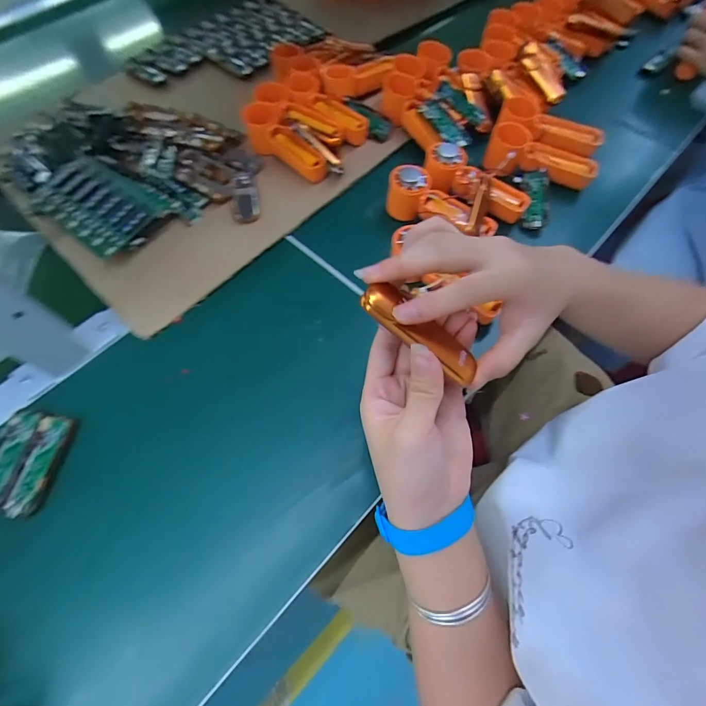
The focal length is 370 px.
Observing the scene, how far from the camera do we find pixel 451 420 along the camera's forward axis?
0.239m

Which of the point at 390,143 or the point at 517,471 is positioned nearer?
the point at 517,471

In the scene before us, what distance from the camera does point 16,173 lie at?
471 mm

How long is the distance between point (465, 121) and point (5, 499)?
0.639 m

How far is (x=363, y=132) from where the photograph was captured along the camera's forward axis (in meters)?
0.483

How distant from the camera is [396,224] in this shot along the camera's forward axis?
0.449 metres

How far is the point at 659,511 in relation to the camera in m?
0.199

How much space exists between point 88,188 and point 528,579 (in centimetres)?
56.2

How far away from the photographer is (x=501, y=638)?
9.77 inches

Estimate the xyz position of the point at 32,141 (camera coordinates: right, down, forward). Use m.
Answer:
(-0.420, -0.276, 0.485)

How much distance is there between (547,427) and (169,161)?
54.8 centimetres

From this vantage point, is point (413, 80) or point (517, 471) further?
point (413, 80)

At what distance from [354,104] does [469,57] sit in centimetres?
17.7

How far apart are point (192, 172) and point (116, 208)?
10.7 cm

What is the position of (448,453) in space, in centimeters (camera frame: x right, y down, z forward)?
(6.0, 6.3, 23.3)

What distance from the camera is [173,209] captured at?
0.439 metres

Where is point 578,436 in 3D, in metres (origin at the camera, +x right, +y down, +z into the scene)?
(0.186, 0.069, 0.305)

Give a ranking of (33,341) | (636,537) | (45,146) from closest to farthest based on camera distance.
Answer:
(636,537) → (33,341) → (45,146)

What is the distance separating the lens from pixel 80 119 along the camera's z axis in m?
0.502

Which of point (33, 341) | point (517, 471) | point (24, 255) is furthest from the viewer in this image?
point (24, 255)

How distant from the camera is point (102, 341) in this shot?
0.377 meters

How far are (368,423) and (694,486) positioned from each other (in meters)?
0.176

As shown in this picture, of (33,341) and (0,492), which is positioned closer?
(0,492)
